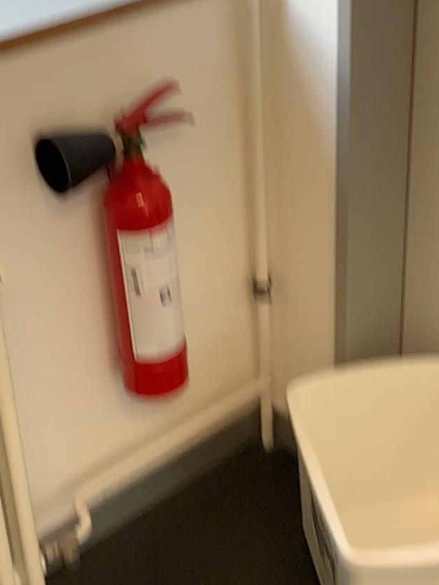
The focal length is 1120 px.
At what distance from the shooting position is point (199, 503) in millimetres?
2117

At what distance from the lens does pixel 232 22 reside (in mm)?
1773

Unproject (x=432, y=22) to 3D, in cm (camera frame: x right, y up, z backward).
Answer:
(33, 41, -168)

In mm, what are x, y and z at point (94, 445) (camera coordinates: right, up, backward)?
(-216, -263, -1998)

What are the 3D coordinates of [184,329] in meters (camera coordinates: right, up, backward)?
(-0.06, -0.06, -2.02)

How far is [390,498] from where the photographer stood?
2043 mm

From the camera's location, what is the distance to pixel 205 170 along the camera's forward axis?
1.90 meters

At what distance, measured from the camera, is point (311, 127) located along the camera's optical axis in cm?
180

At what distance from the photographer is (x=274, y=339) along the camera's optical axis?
214cm

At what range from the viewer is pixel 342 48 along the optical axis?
1.64m

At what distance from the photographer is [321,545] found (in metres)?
1.70

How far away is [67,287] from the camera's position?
1.79m
